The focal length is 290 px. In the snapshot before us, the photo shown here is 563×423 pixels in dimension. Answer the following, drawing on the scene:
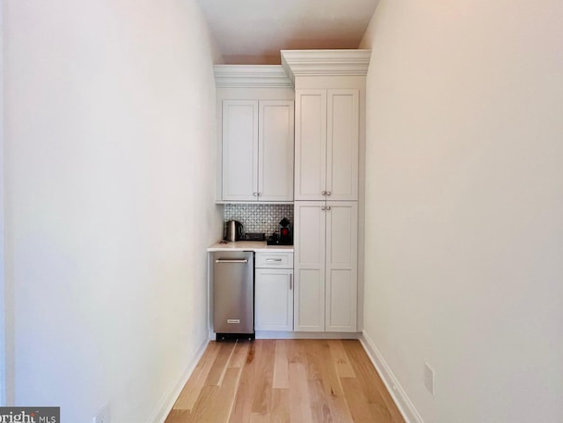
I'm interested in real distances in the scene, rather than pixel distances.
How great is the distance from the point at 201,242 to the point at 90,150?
1.63m

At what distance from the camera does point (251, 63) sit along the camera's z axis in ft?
11.5

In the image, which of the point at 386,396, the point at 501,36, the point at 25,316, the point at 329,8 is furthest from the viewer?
the point at 329,8

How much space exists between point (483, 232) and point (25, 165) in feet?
5.09

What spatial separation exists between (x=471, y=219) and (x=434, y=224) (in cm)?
31

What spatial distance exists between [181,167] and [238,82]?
1.45 m

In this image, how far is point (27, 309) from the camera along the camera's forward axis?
0.87 metres

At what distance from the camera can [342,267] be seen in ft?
9.49

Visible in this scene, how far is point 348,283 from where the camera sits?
289 cm

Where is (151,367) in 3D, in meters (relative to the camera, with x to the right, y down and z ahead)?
(-0.72, 0.87, 1.66)

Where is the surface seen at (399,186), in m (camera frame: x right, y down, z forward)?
(0.80, -0.17, 1.98)

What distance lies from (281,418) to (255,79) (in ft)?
9.74

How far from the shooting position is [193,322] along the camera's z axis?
8.00 feet

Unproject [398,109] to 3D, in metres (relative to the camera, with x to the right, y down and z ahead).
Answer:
(0.80, -0.70, 2.00)

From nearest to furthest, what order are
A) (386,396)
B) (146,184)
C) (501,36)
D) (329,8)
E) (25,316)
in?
(25,316) → (501,36) → (146,184) → (386,396) → (329,8)

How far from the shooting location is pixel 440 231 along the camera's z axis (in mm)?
1446

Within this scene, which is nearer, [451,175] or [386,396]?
[451,175]

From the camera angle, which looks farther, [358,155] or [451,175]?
[358,155]

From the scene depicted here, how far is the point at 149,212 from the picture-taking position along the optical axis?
1624 millimetres

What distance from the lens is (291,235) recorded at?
3.30 meters

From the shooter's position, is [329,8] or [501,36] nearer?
[501,36]

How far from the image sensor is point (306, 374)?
231 cm

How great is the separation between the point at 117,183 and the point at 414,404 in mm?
1972
